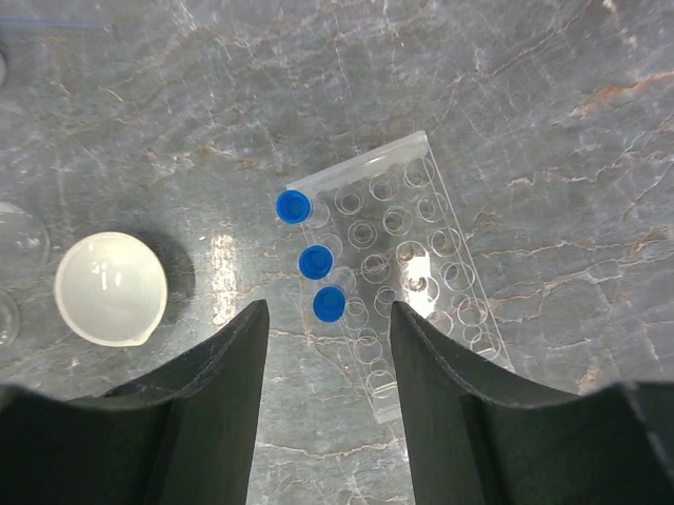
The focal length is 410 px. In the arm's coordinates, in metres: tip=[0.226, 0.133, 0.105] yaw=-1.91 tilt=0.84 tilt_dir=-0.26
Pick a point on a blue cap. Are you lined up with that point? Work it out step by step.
Blue cap: at (331, 299)
Going straight down, the gripper lands at: (332, 306)
Error right in the image ≈ -0.001 m
Error up in the image ≈ 0.002 m
Image right, in the arm's axes = (cos(yaw), sin(yaw)) = (cos(-1.91), sin(-1.91)) = (-0.333, -0.943)
Image up, in the arm's axes = (-sin(yaw), cos(yaw)) = (0.943, -0.333)
Move = error right × image right + error up × image up = -0.001 × (-0.333, -0.943) + 0.002 × (0.943, -0.333) = (0.002, 0.000) m
New position = tip + move = (0.226, 0.133) + (0.002, 0.000) = (0.228, 0.133) m
Length of the move = √(0.002² + 0.000²) = 0.002 m
Lined up (within 0.02 m)? 0.002 < 0.02, so yes
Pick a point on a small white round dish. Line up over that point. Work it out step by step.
Small white round dish: at (111, 289)
Going straight down, the gripper lands at: (332, 306)
Error right in the image ≈ -0.136 m
Error up in the image ≈ -0.002 m
Image right, in the arm's axes = (cos(yaw), sin(yaw)) = (cos(-1.91), sin(-1.91)) = (-0.333, -0.943)
Image up, in the arm's axes = (-sin(yaw), cos(yaw)) = (0.943, -0.333)
Move = error right × image right + error up × image up = -0.136 × (-0.333, -0.943) + (-0.002) × (0.943, -0.333) = (0.043, 0.129) m
New position = tip + move = (0.226, 0.133) + (0.043, 0.129) = (0.269, 0.262) m
Length of the move = √(0.043² + 0.129²) = 0.136 m
Lined up before the move (within 0.02 m)? 0.136 ≥ 0.02, so no
